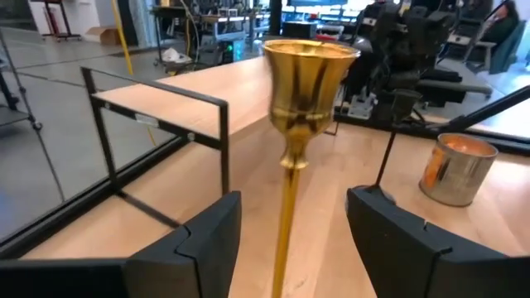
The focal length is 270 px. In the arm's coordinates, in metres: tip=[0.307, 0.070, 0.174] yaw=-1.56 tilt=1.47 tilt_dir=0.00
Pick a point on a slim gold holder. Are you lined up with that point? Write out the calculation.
Slim gold holder: at (310, 63)
Spot straight below the gripper: (292, 198)
Error right in the picture ≈ -0.001 m
Error up in the picture ≈ -0.006 m (as if seen from straight overhead; perspective puts the point's pixel above the landing spot)
Picture right, in the arm's axes = (cos(yaw), sin(yaw)) = (cos(-1.56), sin(-1.56)) = (0.011, -1.000)
Picture up, in the arm's axes = (-sin(yaw), cos(yaw)) = (1.000, 0.011)
Move = error right × picture right + error up × picture up = -0.001 × (0.011, -1.000) + (-0.006) × (1.000, 0.011) = (-0.006, 0.001) m
Goal = tip + move = (0.307, 0.070) + (-0.006, 0.001) = (0.301, 0.071) m
Distance to move = √((-0.006)² + 0.001²) = 0.006 m
Lined up (within 0.02 m)? 0.006 < 0.02, so yes
